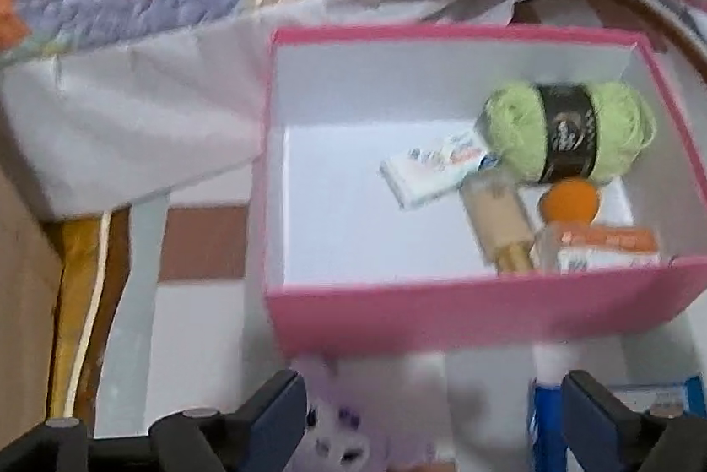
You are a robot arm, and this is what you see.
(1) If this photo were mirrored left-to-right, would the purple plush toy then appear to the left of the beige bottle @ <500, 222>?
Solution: no
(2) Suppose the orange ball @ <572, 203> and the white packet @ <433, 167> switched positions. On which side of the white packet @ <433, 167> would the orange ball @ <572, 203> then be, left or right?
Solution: left
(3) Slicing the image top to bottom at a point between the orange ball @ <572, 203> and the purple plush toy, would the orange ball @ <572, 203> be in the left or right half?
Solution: right
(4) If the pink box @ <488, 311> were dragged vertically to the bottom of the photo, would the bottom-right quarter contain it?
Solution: yes
